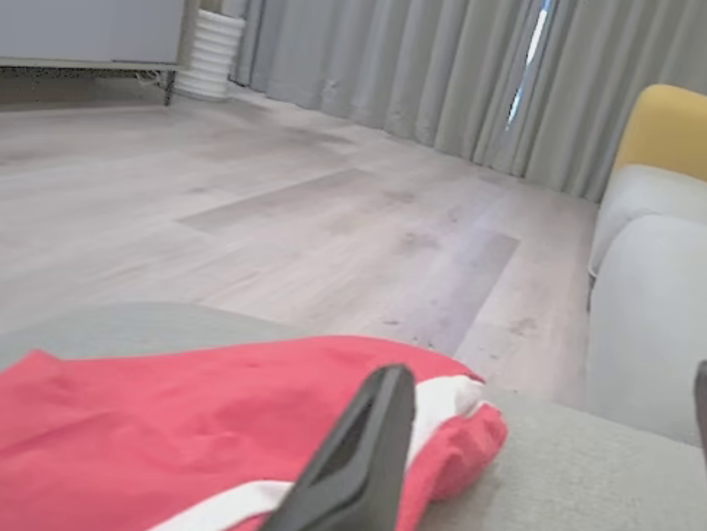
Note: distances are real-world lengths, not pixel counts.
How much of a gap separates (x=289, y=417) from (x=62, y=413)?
0.268 feet

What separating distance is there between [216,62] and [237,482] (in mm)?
3206

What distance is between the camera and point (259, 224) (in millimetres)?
1896

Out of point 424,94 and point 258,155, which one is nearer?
point 258,155

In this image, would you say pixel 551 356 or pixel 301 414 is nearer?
pixel 301 414

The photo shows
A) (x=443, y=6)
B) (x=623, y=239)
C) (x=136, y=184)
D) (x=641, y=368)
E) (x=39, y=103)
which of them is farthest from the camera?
(x=443, y=6)

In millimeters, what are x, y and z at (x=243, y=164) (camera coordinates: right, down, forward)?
(-330, -318, 2464)

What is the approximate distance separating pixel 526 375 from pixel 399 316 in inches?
12.15

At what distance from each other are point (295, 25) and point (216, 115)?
1.035 m

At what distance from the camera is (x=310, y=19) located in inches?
151.93

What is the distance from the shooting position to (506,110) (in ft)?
11.948

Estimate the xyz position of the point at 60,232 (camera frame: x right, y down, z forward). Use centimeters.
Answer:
(-55.1, -5.9, 157.1)

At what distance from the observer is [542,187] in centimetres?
361.4

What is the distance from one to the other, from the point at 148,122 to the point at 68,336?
2.342 m

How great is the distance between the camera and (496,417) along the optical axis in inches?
13.33

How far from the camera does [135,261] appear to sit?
59.33 inches

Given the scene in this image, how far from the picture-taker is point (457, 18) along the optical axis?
362.3cm

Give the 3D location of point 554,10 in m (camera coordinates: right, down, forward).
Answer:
(0.978, -1.264, 3.465)

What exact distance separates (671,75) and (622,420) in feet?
10.261

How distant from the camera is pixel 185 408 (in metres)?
0.305

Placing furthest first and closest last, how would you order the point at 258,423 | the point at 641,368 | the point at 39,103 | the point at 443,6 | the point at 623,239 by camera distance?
the point at 443,6 → the point at 39,103 → the point at 623,239 → the point at 641,368 → the point at 258,423

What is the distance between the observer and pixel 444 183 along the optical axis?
118.11 inches

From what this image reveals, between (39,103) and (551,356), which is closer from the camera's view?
(551,356)
